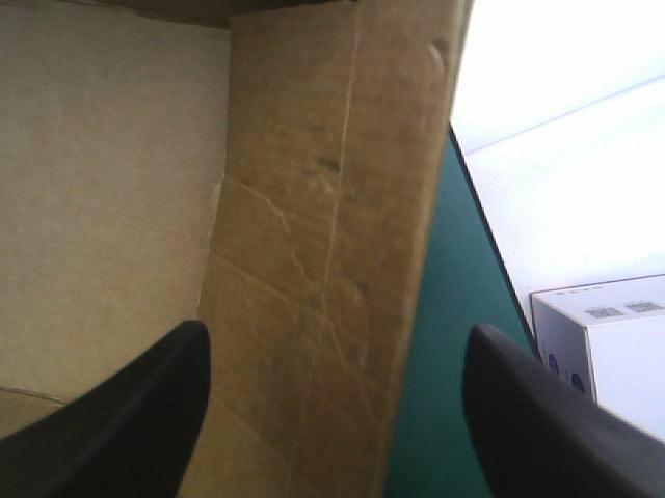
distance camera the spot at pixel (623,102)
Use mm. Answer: The depth is 249 mm.
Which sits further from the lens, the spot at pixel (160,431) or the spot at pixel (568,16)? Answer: The spot at pixel (568,16) is the more distant one.
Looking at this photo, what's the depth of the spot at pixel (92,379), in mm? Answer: Its depth is about 232 mm.
